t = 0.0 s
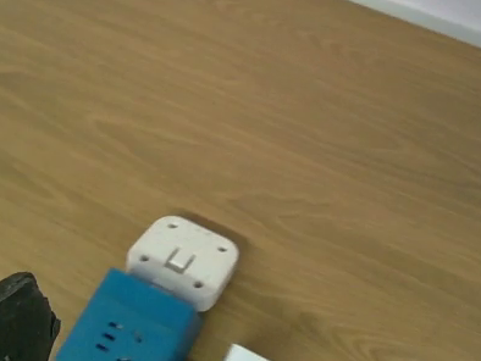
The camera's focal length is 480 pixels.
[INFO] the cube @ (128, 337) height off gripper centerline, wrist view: 15 cm down
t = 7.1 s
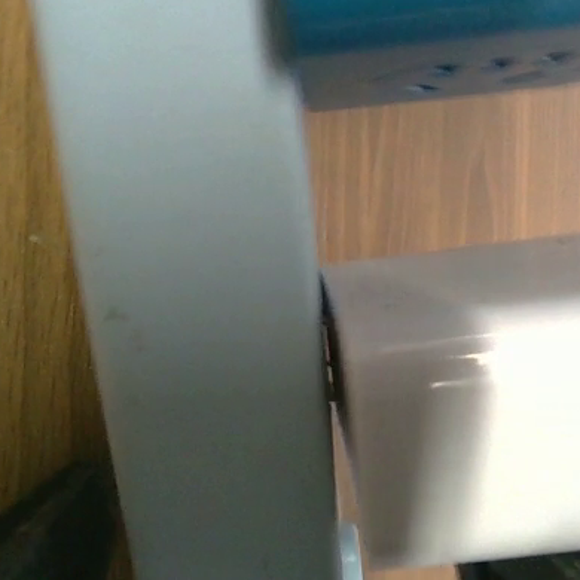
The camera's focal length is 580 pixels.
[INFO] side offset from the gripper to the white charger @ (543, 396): 3 cm to the right
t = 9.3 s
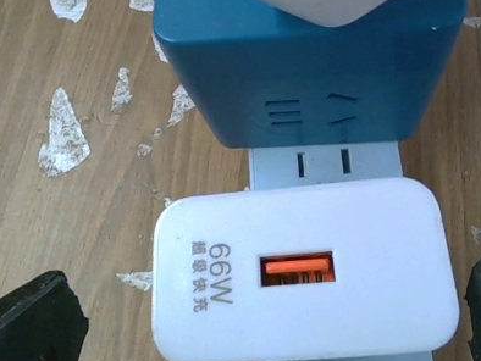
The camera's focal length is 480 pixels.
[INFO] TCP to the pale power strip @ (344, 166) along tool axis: 5 cm
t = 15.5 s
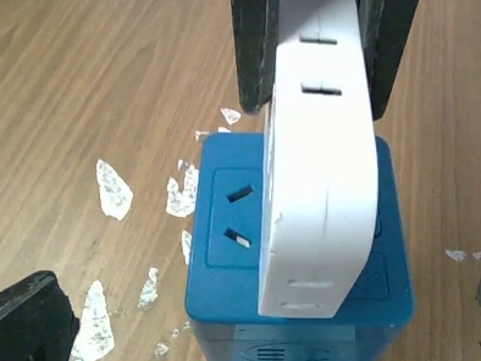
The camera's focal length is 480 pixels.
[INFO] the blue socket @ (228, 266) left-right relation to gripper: left
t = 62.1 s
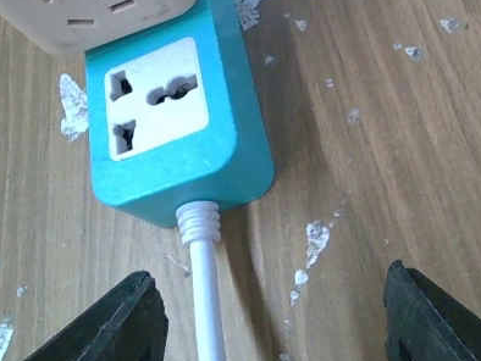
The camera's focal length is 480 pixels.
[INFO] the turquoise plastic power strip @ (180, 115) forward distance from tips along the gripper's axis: 6 cm
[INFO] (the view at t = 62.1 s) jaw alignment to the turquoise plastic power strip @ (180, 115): 3 cm to the left and 1 cm up
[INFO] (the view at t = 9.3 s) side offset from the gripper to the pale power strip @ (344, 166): 2 cm to the right
